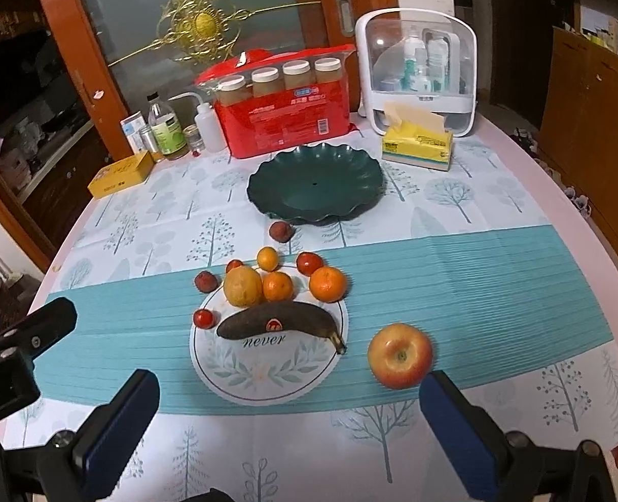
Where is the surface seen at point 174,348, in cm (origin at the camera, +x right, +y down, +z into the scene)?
(-17.9, 12.8, 36.9)

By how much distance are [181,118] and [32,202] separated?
3.455ft

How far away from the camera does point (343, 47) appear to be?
55.4cm

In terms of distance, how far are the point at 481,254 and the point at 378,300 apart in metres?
0.179

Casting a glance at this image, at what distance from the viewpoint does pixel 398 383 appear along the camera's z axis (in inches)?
10.76

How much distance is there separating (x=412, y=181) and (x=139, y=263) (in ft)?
1.698

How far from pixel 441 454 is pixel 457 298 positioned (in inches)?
7.68

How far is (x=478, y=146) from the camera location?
24.06 inches

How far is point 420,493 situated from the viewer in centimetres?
21.6

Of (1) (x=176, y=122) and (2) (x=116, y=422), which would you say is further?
(1) (x=176, y=122)

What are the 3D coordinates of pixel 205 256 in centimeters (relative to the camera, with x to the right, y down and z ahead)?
(-16.7, 0.8, 48.1)

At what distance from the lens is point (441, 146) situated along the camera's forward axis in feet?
1.727

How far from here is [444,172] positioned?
0.553 m

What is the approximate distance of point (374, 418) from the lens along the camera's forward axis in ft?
0.921

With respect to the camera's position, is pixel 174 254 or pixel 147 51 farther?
pixel 147 51

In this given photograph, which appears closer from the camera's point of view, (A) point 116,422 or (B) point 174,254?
(A) point 116,422

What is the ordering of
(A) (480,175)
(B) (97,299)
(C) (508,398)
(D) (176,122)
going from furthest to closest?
(D) (176,122), (A) (480,175), (B) (97,299), (C) (508,398)

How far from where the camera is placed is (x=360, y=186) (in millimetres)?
530

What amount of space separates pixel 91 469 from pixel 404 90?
2.381 feet

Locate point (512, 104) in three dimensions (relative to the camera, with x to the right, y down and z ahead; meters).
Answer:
(2.138, -1.589, 2.473)

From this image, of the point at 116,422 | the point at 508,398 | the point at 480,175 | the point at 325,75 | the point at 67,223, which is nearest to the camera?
the point at 116,422

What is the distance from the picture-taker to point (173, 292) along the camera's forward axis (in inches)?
17.26

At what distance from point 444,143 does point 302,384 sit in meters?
0.493
